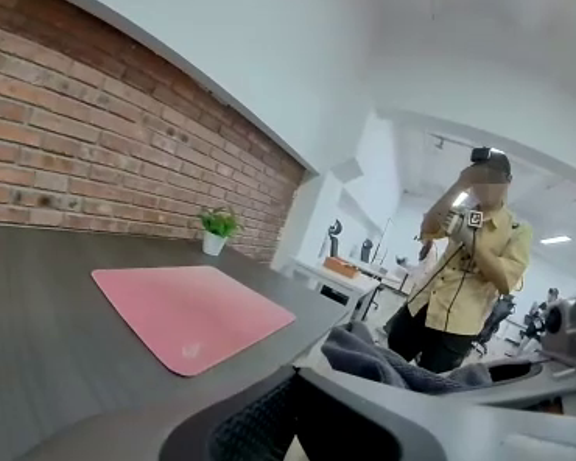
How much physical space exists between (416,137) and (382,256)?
107.30 inches

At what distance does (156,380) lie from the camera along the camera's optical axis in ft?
0.895

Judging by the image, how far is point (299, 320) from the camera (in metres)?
0.677

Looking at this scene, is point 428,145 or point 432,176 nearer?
point 428,145

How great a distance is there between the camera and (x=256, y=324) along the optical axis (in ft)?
1.803

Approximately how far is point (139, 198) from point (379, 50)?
218.5 cm

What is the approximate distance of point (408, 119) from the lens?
1659 mm

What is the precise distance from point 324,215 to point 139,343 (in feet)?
5.748

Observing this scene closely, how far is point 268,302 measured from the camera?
0.714 meters

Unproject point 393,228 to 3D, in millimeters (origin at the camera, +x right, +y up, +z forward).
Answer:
(2499, 88, 5310)

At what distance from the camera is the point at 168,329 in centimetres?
39.9

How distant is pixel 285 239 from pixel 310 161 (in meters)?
0.622

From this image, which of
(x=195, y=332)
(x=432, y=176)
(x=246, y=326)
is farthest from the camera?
(x=432, y=176)

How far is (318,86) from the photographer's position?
1371 mm

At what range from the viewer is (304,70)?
1.211 m

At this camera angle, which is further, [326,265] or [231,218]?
[326,265]

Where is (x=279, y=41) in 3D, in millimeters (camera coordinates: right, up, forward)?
(-45, 916, 987)

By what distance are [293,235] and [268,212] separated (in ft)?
1.036

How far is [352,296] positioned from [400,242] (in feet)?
14.301

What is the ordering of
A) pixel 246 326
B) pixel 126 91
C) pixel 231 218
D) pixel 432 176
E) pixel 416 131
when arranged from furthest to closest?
pixel 432 176, pixel 416 131, pixel 231 218, pixel 126 91, pixel 246 326

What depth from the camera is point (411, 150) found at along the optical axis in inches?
153.71

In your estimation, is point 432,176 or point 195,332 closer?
point 195,332

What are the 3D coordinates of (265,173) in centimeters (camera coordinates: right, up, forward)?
(-14.0, 35.6, 145.2)
